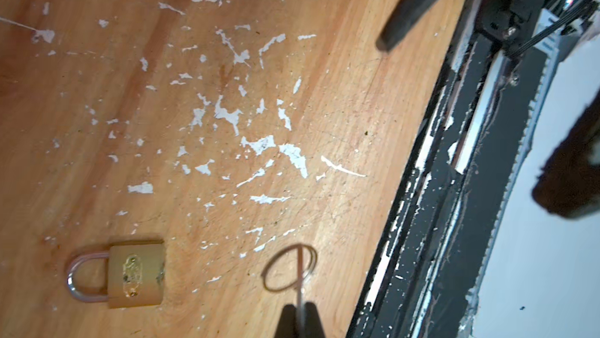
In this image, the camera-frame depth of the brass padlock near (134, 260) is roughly 24 centimeters.
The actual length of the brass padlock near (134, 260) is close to 8 centimeters.
